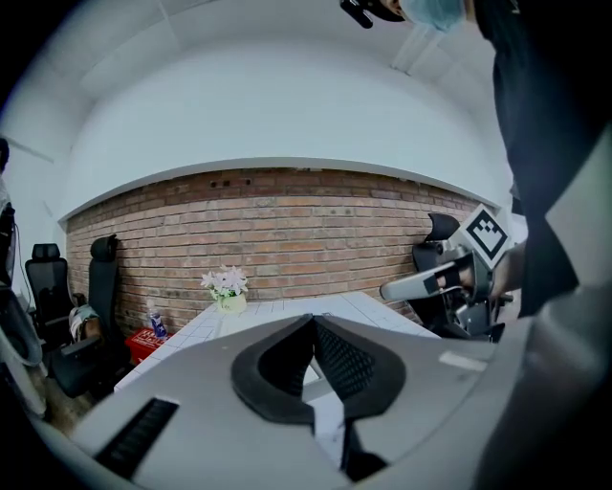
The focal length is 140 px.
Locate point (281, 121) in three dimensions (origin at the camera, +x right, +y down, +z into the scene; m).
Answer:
(-0.132, -0.620, 0.586)

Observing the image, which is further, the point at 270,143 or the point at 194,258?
the point at 194,258

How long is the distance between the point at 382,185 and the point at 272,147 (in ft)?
2.237

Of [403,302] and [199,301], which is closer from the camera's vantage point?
[199,301]

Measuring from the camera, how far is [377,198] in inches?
32.00

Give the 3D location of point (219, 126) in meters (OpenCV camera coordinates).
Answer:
(-0.451, -0.602, 0.544)

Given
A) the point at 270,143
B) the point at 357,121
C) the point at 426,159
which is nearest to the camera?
the point at 270,143

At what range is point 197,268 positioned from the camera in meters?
0.654

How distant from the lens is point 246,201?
701 millimetres

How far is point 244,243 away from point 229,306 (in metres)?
0.312

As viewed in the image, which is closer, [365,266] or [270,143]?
[270,143]

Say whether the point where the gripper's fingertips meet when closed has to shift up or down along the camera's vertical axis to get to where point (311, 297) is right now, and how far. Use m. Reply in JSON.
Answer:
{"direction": "down", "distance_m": 0.227}

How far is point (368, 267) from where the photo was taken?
79.6cm

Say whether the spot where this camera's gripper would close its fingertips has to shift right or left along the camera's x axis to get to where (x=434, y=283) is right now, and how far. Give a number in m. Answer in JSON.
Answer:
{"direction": "right", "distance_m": 0.151}

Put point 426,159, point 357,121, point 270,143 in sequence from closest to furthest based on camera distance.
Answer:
point 270,143
point 357,121
point 426,159

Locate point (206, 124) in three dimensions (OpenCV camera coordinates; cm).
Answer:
(-53.6, -63.2, 53.2)

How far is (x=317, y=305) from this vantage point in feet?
2.098

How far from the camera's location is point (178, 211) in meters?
0.639

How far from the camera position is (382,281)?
81.0cm

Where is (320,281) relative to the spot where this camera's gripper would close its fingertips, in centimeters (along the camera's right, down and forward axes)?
(6.0, 14.5, 64.3)

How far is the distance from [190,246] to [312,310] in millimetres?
706

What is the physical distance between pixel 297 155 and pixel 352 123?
38.4 cm

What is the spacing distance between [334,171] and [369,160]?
0.681 feet

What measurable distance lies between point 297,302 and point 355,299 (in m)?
0.287

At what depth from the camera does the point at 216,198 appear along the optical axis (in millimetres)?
676

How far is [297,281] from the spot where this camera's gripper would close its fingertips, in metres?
0.643

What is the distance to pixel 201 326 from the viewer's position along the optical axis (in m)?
0.420
